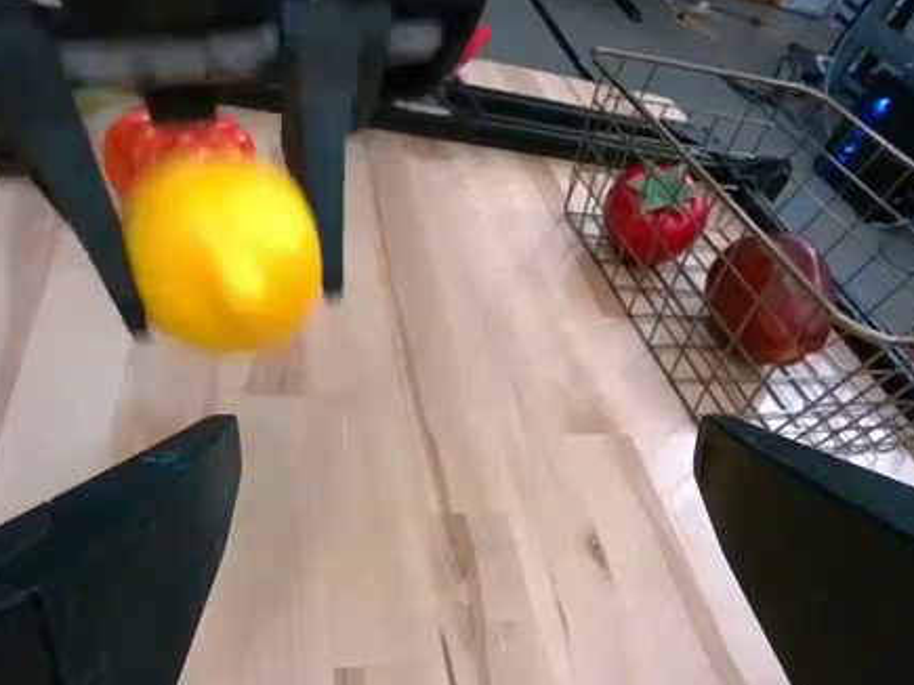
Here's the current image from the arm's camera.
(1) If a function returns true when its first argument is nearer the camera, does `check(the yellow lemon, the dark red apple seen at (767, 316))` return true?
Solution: yes
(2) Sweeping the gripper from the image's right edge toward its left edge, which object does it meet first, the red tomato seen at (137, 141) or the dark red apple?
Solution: the dark red apple
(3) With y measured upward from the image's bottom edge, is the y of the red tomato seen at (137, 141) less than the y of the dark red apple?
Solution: no
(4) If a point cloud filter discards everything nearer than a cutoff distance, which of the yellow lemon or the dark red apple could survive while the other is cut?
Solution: the dark red apple
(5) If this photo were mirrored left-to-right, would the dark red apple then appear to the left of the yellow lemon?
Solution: yes
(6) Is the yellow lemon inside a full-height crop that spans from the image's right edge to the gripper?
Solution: no
